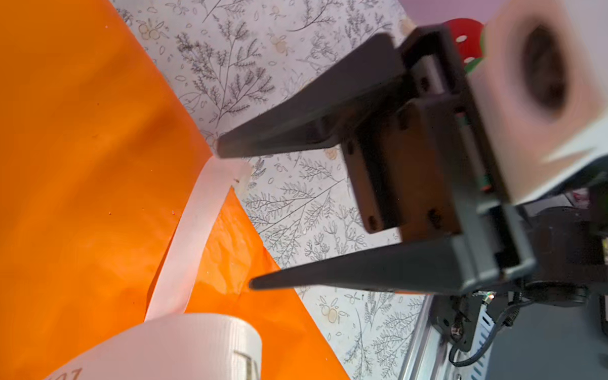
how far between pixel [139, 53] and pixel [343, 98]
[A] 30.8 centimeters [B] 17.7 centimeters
B

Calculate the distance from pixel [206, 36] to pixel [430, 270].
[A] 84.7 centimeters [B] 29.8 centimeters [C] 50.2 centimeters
B

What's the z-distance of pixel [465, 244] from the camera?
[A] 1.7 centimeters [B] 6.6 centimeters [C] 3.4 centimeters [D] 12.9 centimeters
D

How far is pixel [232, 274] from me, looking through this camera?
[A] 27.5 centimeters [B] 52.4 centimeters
A

